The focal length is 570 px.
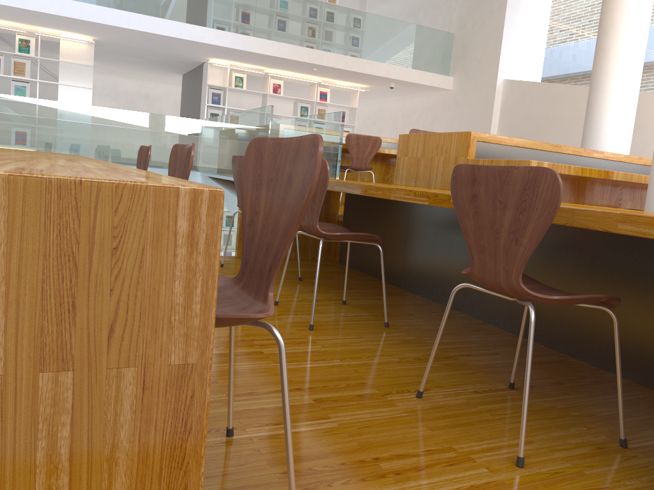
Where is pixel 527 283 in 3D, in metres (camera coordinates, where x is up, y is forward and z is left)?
(-0.11, 1.64, -0.58)

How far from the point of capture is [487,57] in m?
9.21

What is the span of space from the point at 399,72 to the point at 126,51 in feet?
14.9

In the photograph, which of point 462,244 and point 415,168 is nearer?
point 462,244

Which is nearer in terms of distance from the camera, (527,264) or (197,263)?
(197,263)

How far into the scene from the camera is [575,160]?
361 centimetres

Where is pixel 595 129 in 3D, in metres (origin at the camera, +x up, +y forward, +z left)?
(1.08, 5.28, -2.50)

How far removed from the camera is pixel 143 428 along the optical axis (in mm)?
479

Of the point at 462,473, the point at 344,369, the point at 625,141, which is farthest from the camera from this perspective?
the point at 625,141

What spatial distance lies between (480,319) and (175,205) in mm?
2479

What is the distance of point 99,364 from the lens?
0.46m

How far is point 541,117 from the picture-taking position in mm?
8307

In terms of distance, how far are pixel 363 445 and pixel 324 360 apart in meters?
0.60

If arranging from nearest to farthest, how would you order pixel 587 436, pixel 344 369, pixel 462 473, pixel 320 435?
pixel 462 473 < pixel 320 435 < pixel 587 436 < pixel 344 369

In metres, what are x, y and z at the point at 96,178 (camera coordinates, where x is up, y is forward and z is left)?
(0.05, 0.44, 0.18)

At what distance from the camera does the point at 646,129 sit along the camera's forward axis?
269 inches

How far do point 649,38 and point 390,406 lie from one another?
736cm

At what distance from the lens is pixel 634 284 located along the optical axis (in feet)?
6.66

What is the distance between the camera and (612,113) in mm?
5187

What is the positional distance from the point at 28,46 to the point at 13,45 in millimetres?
2205

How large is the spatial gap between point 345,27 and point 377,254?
652 centimetres

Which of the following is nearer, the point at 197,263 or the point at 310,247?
the point at 197,263

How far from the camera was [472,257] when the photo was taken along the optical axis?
1532 mm
